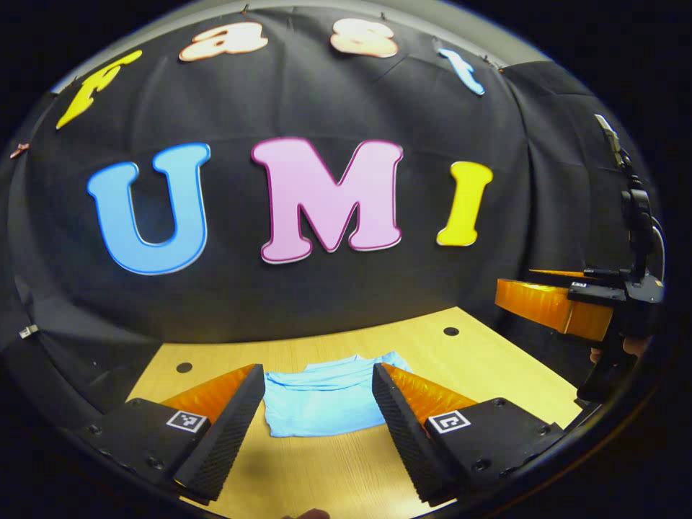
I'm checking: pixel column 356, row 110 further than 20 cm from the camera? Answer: yes
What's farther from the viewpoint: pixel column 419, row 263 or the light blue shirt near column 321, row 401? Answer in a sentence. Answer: Comparing how far pixel column 419, row 263 and the light blue shirt near column 321, row 401 are from the camera, the farther is pixel column 419, row 263.
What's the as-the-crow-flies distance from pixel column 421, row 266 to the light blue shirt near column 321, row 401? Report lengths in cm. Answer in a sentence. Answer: Pixel column 421, row 266 and the light blue shirt near column 321, row 401 are 48.3 cm apart.
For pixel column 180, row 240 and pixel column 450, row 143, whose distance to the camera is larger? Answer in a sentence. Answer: Comparing pixel column 180, row 240 with pixel column 450, row 143, the object at greater depth is pixel column 450, row 143.
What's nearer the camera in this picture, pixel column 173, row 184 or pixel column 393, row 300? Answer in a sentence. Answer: Comparing pixel column 173, row 184 and pixel column 393, row 300, the smaller distance from the camera belongs to pixel column 173, row 184.
